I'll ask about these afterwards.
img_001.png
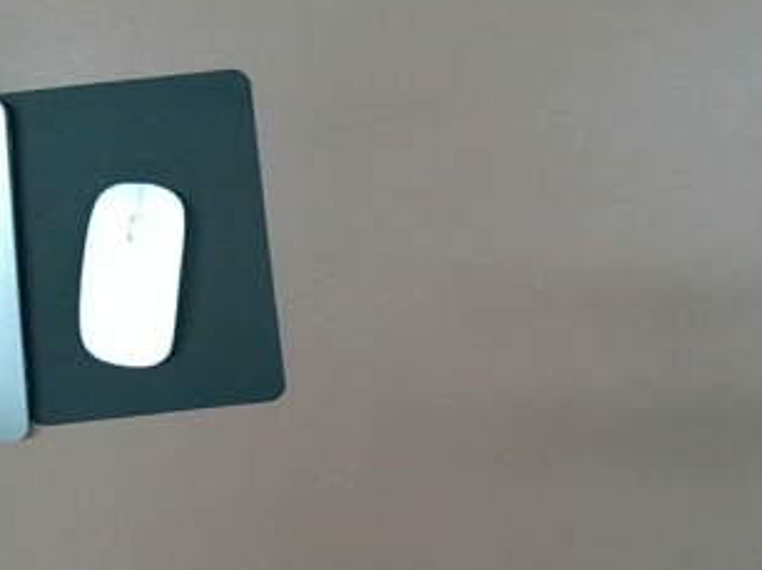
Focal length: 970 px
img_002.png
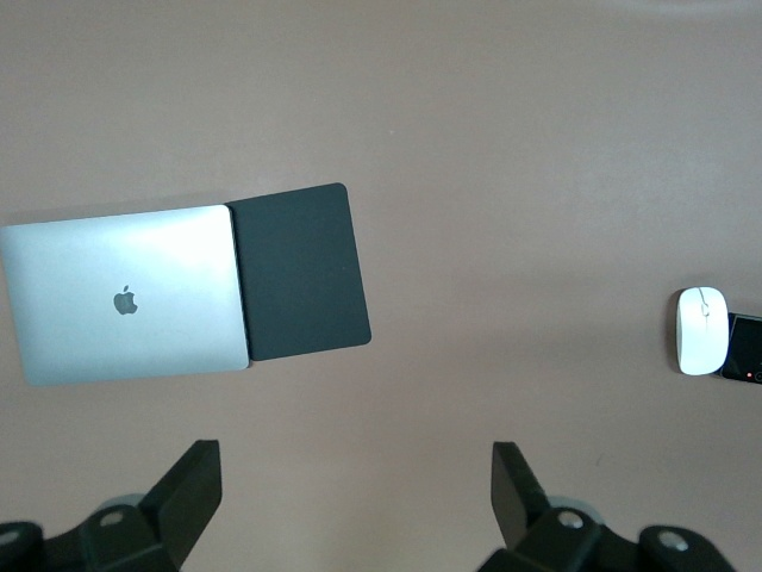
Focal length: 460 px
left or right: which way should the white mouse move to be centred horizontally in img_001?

right

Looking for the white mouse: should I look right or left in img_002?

right

